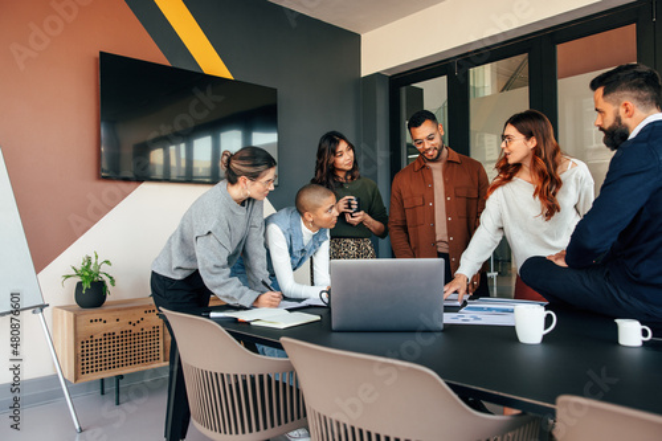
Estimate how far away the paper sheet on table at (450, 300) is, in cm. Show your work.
Edges: (443, 303), (460, 303)
Physical span ~ 6.8 cm
Span in the image = 460 - 443 = 17 px
Focal length ~ 500 px
Depth = focal length * physical span / span in the image = 500 * 6.8 / 17 = 200.0 cm
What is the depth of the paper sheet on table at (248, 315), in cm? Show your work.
Edges: (210, 318), (288, 312)
Physical span ~ 27.8 cm
Span in the image = sqrt((288 - 210)**2 + (318 - 312)**2) = 78 px
Depth = focal length * physical span / span in the image = 500 * 27.8 / 78 = 178.2 cm
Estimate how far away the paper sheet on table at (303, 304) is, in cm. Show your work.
Edges: (278, 307), (325, 304)
Physical span ~ 18.8 cm
Span in the image = sqrt((325 - 278)**2 + (307 - 304)**2) = 47 px
Depth = focal length * physical span / span in the image = 500 * 18.8 / 47 = 200.0 cm
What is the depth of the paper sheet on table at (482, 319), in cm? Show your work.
Edges: (443, 318), (514, 319)
Physical span ~ 23.4 cm
Span in the image = sqrt((514 - 443)**2 + (319 - 318)**2) = 71 px
Depth = focal length * physical span / span in the image = 500 * 23.4 / 71 = 164.8 cm
